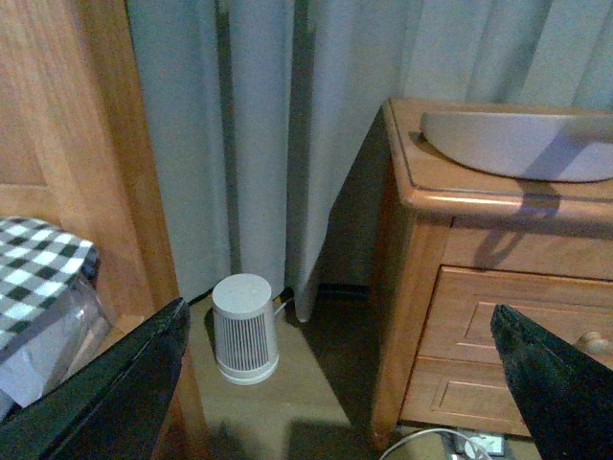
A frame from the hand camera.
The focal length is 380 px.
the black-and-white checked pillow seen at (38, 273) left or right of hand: Left.
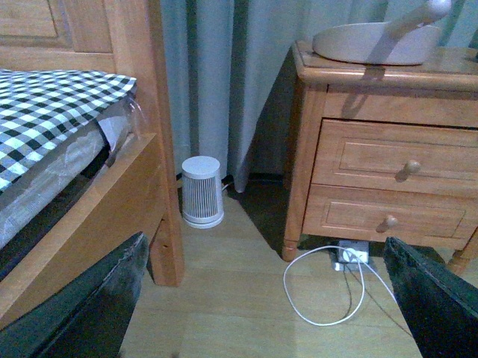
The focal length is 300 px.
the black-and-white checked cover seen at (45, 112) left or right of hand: Left.
